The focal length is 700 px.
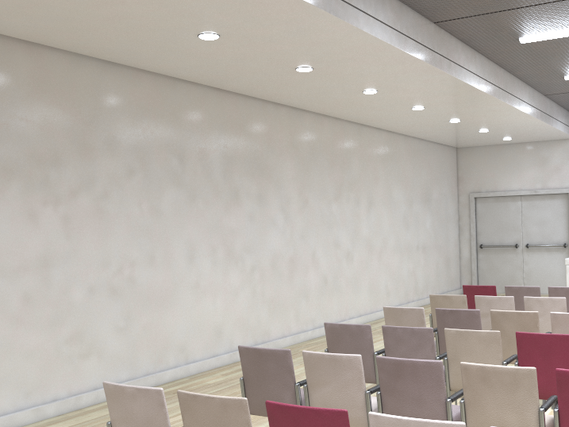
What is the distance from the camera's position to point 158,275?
8.06m

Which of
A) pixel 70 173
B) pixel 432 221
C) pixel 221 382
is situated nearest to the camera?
pixel 70 173

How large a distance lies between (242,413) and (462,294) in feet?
45.4

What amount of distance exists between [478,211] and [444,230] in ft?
4.04

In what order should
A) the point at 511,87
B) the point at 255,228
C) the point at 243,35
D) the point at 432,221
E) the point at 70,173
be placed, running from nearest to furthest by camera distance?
the point at 243,35 < the point at 70,173 < the point at 255,228 < the point at 511,87 < the point at 432,221

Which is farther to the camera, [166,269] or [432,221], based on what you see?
[432,221]

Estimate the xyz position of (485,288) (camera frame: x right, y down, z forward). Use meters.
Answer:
(2.60, 0.97, 8.95)

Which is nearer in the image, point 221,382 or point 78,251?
point 78,251

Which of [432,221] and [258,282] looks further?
[432,221]

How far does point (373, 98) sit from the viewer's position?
9923mm

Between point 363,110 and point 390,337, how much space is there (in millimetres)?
5862

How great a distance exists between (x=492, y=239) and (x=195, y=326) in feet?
32.1

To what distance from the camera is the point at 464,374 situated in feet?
13.5

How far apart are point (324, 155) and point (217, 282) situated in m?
3.34

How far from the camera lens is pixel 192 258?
8.56 metres

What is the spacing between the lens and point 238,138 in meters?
9.41

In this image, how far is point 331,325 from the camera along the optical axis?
600 centimetres

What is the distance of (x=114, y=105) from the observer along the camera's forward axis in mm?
7612

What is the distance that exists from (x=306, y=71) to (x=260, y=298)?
331cm

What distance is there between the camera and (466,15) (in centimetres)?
769

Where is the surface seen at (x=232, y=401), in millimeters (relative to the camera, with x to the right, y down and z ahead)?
(-257, 926, 3483)

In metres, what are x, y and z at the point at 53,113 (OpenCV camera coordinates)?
(-2.21, -0.96, 6.95)

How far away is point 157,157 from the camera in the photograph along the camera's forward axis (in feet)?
26.6
